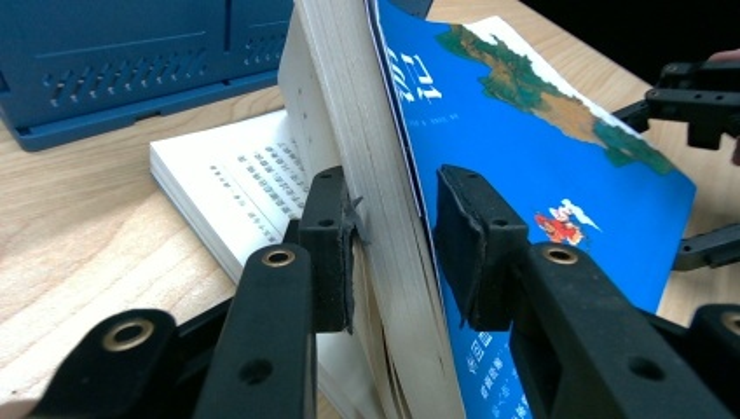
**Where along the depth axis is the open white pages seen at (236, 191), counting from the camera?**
The open white pages seen at (236, 191) has a depth from the camera of 14.6 centimetres.

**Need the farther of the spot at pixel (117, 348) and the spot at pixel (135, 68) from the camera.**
Checking the spot at pixel (117, 348) against the spot at pixel (135, 68), the farther from the camera turns out to be the spot at pixel (135, 68).

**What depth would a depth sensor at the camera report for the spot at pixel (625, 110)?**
The range from the camera to the spot at pixel (625, 110) is 25.5 centimetres.

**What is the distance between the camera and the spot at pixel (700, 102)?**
The z-distance from the camera to the spot at pixel (700, 102) is 22.8 centimetres.

